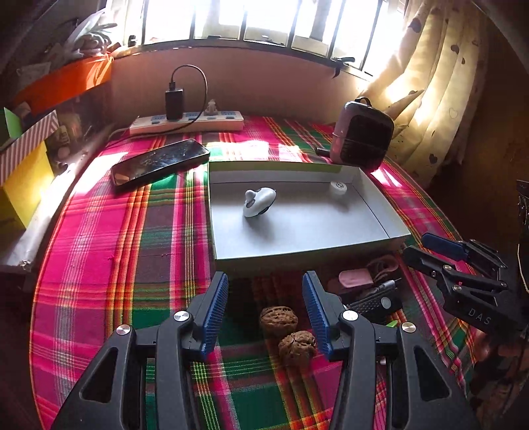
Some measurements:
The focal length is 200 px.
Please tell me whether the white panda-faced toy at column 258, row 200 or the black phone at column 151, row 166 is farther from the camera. That's the black phone.
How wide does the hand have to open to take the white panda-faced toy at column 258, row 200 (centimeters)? About 3.5 cm across.
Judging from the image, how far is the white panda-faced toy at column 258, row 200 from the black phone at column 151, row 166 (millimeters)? Around 175 mm, point to point.
